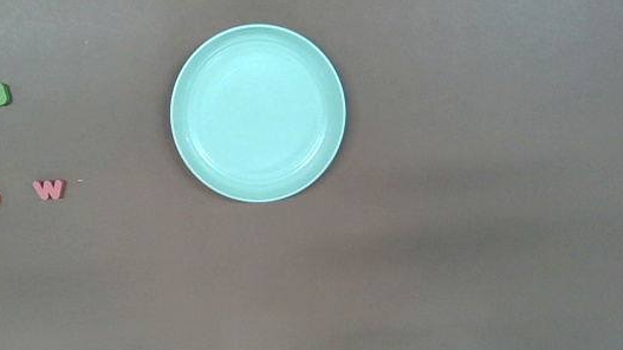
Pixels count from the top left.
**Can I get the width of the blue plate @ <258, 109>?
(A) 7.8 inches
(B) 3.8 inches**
A

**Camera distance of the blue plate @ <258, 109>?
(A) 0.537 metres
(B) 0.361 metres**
A

